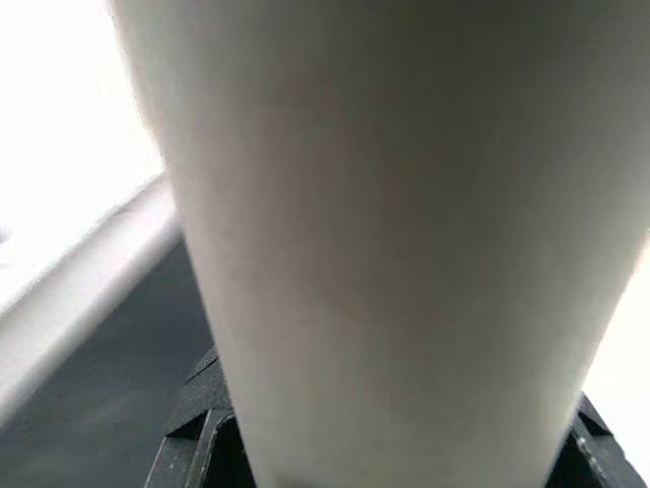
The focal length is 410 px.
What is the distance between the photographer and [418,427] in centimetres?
5.1

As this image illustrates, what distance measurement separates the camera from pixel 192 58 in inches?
1.47

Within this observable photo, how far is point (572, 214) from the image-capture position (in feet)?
0.131

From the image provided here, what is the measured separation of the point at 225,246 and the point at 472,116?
28 mm

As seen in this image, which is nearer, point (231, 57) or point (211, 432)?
point (231, 57)

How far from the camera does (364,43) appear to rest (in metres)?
0.033

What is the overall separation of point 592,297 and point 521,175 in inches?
0.77

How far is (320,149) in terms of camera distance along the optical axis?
0.037 meters

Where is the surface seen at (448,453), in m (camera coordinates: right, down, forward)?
(0.016, 0.029, 0.054)

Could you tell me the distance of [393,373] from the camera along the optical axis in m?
0.047

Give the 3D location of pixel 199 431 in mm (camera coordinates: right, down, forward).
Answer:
(-20, 30, 63)

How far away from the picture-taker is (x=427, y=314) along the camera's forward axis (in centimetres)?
4.3

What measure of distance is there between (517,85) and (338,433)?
0.045 m

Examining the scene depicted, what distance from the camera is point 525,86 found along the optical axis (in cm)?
3.5

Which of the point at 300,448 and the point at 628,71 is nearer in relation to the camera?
the point at 628,71

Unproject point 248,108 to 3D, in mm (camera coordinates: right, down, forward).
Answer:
(-7, -12, 37)

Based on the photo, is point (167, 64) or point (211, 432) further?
point (211, 432)

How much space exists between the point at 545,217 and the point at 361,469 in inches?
1.68

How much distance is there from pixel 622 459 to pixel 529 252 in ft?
0.143

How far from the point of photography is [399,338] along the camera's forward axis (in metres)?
0.044

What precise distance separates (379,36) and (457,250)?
0.021m
